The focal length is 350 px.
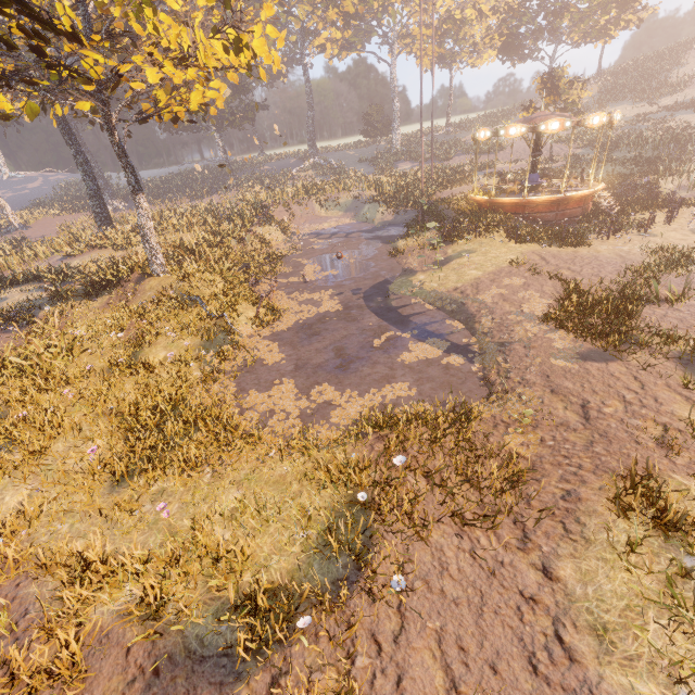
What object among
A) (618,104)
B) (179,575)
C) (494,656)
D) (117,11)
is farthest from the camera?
(618,104)

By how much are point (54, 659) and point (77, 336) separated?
37.0 feet

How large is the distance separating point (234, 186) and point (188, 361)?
47.7 m

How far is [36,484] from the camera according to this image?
761 centimetres

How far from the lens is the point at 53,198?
53.2 m

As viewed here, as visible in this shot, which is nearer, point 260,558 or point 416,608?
point 416,608

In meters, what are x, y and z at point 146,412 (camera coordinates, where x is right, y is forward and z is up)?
(-5.30, 9.14, -1.70)

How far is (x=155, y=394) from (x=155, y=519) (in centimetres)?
432

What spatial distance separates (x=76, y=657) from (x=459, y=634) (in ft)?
16.1

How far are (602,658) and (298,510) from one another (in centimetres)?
418

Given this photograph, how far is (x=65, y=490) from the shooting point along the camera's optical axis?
741cm

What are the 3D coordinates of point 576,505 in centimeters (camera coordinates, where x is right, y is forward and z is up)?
(356, 542, -246)

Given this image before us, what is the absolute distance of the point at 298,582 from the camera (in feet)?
15.8

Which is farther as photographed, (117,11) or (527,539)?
(117,11)

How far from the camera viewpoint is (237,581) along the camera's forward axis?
478 centimetres

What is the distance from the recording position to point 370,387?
9422mm

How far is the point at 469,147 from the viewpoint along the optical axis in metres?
43.8

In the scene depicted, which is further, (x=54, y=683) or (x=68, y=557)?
(x=68, y=557)

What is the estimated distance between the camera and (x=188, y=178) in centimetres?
5734

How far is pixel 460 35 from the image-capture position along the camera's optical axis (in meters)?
48.2

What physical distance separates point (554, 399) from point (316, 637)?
6399mm

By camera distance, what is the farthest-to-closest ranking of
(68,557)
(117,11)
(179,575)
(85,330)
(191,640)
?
(85,330) > (117,11) > (68,557) > (179,575) > (191,640)

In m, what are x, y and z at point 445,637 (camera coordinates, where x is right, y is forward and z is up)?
(1.20, 4.23, -3.54)
